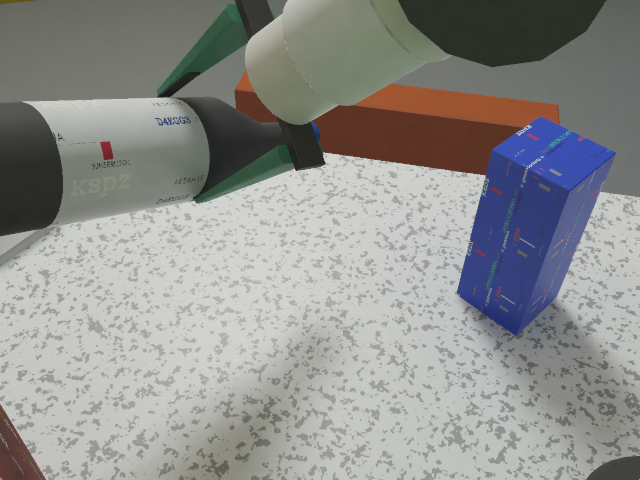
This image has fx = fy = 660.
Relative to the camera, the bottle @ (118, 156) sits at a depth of 15.7 inches.
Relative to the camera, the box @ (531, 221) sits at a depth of 21.0 inches.
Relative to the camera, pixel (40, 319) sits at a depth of 24.5 inches.
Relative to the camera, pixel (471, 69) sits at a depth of 96.3 inches.
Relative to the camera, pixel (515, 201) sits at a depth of 21.0 inches.
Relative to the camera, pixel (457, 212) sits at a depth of 29.1 inches.
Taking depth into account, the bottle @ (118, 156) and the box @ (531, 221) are 12.8 inches apart.
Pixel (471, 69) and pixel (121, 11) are 57.3 inches apart.
